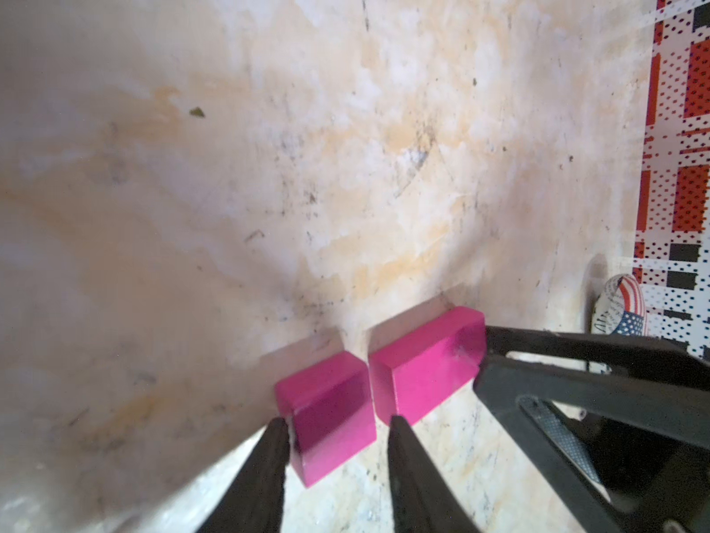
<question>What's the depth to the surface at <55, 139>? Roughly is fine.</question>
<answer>I'd estimate 60 millimeters.</answer>
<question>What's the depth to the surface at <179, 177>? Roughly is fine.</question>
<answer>I'd estimate 76 millimeters.</answer>
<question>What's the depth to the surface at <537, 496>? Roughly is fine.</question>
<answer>I'd estimate 254 millimeters.</answer>
